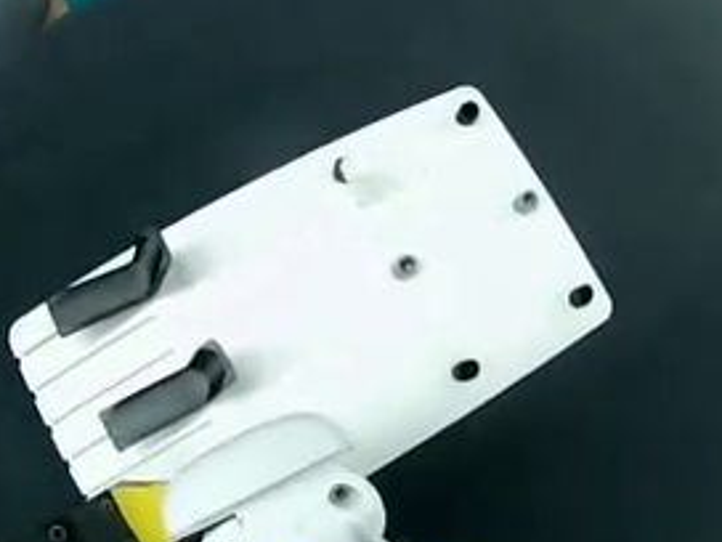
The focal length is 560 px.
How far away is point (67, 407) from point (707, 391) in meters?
0.376

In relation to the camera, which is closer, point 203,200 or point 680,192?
point 203,200

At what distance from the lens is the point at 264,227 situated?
0.932ft

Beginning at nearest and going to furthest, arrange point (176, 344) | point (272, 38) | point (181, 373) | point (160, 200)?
point (181, 373) < point (176, 344) < point (160, 200) < point (272, 38)

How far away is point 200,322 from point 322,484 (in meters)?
0.164

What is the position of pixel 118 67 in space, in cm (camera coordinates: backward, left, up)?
(-30.7, 14.8, 12.9)

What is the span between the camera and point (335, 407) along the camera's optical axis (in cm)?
26.7

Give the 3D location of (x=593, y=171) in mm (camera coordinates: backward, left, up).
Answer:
(-327, -144, 66)

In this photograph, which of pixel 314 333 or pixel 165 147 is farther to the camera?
pixel 165 147

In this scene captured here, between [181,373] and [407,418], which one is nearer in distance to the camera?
[181,373]

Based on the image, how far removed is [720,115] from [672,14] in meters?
0.097

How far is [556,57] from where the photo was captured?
0.345 metres

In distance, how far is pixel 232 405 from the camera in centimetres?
26.1

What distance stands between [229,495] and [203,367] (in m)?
0.131

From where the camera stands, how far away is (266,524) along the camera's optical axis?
0.121 m

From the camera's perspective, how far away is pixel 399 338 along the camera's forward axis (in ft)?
0.914

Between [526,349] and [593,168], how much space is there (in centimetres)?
12.8

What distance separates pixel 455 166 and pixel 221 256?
135mm

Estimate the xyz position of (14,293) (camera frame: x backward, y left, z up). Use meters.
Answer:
(-0.268, 0.192, -0.007)

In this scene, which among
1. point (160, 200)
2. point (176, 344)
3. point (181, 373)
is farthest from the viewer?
point (160, 200)

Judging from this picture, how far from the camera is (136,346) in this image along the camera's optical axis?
0.860ft

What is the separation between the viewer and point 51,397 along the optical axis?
25.1cm

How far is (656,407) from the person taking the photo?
297mm
